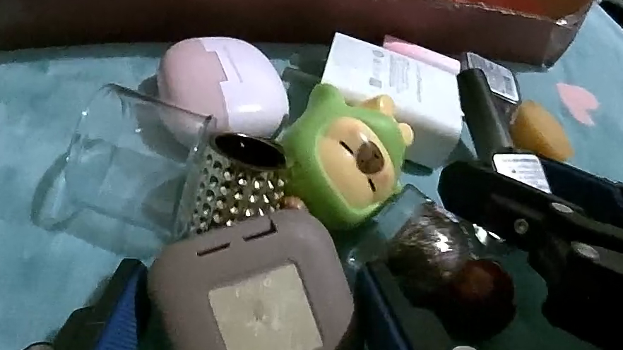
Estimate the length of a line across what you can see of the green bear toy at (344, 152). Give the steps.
Real span: about 3.9 cm
Edge pixels: (296, 120), (399, 190)
Span in pixels = sqrt((399 - 296)^2 + (190 - 120)^2) = 125 px
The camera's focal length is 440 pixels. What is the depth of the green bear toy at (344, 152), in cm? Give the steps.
Depth = focal length * real span / span in pixels = 440 * 3.9 / 125 = 13.7 cm
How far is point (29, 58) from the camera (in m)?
0.174
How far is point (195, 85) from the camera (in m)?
0.146
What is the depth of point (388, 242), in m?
0.121
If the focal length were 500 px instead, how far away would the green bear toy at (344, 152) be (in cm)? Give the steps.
Depth = focal length * real span / span in pixels = 500 * 3.9 / 125 = 15.6 cm
